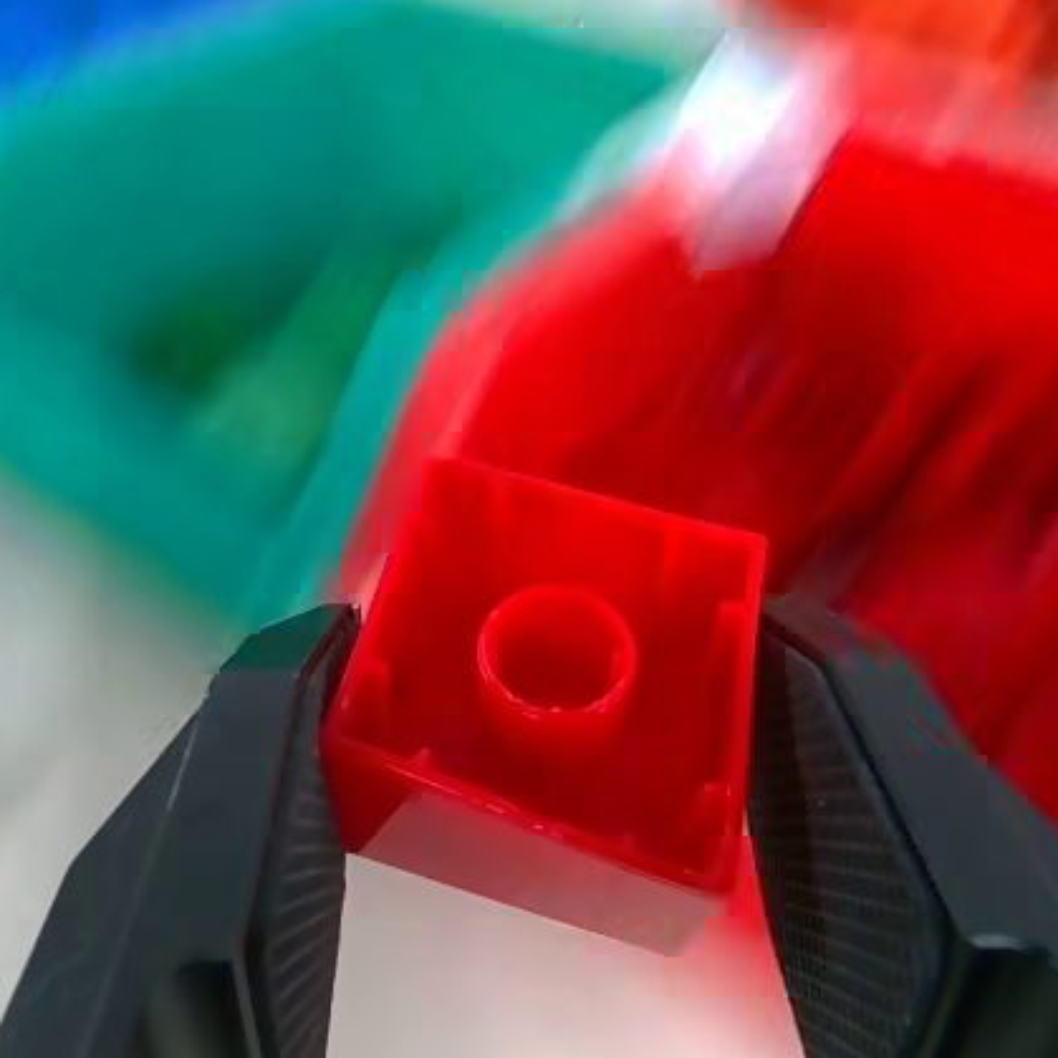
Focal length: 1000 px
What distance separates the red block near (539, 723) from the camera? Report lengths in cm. 7.9 cm from the camera.
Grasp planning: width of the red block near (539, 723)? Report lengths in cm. Approximately 3.2 cm.
